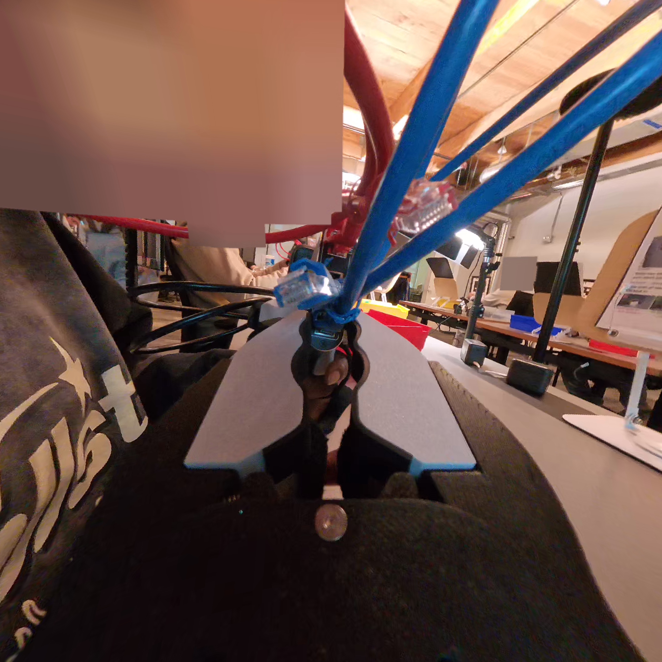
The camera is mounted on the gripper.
am i right that pixel column 590, row 229 is further from camera than pixel column 424, row 353
Answer:
Yep.
Please compare pixel column 60, row 565 and pixel column 551, row 204 and say which is nearer to the camera.
Answer:
Pixel column 60, row 565.
Where along the depth axis is pixel column 209, row 473, counting from the camera, in cm?
Answer:
Around 6.2 cm.
how far away is pixel column 262, row 317 from the camera in this shot
Measure in cm.
Answer:
Around 18.5 cm.
How far are pixel column 262, row 317 and pixel column 60, row 565 from each other, in cm?
Answer:
Around 18.0 cm.
